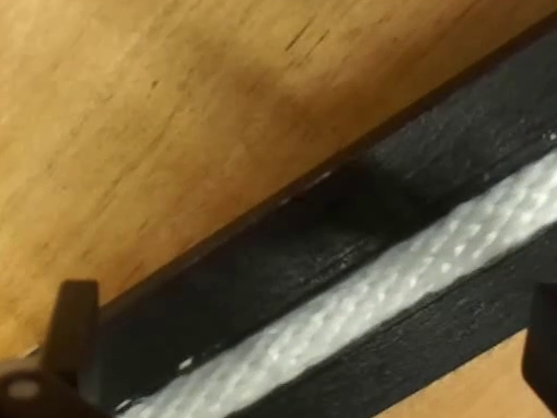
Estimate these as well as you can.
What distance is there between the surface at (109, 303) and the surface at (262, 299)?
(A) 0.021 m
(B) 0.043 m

(B) 0.043 m

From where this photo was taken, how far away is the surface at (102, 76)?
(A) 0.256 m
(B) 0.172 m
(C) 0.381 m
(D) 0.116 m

(A) 0.256 m

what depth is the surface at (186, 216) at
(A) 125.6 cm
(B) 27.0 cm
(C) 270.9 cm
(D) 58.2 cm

(B) 27.0 cm

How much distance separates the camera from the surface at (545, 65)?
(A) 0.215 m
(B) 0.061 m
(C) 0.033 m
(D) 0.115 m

(A) 0.215 m

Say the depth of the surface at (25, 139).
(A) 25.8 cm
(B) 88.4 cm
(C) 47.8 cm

(A) 25.8 cm

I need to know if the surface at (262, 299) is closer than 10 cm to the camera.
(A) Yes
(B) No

(B) No

